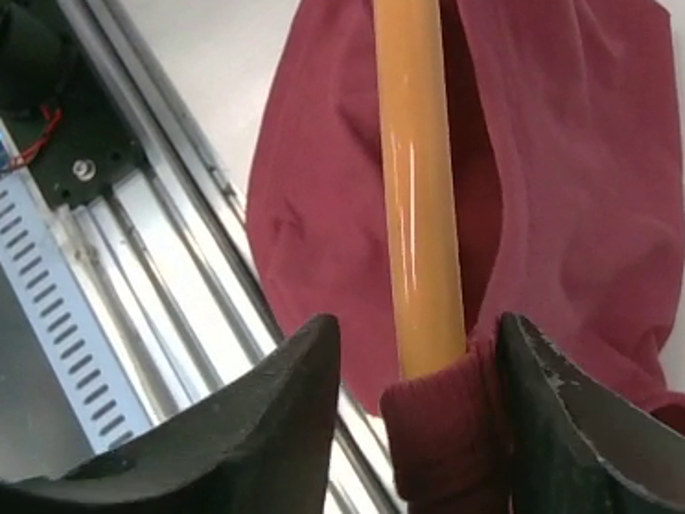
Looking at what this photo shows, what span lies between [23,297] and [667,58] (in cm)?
41.8

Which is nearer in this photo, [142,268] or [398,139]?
[398,139]

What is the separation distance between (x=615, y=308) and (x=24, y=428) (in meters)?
0.360

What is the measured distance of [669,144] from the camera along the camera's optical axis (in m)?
0.364

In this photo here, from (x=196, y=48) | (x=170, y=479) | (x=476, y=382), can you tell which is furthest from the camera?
(x=196, y=48)

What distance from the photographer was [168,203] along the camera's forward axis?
18.57 inches

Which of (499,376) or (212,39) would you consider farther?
(212,39)

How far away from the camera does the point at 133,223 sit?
18.69 inches

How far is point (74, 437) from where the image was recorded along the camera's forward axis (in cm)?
46.0

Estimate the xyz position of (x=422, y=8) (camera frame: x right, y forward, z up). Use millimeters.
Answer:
(15, 128, 45)

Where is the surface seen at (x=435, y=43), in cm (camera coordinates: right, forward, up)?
(1.7, 12.9, 3.9)

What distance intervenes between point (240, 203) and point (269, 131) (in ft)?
0.158

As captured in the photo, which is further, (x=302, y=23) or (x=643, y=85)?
(x=302, y=23)

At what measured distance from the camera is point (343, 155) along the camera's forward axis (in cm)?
41.4

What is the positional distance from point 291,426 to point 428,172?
0.052m

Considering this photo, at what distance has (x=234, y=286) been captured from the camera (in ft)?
1.468

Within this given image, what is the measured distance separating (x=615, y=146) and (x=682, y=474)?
1.026ft

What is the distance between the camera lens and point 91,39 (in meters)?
0.508

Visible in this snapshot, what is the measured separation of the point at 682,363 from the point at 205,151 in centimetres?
31.2

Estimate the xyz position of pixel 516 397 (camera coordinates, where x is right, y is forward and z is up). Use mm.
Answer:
(29, 117, -23)

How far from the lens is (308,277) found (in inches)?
16.09

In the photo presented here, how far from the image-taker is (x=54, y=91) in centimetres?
49.1

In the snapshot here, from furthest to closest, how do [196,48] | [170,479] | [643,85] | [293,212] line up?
[196,48], [293,212], [643,85], [170,479]
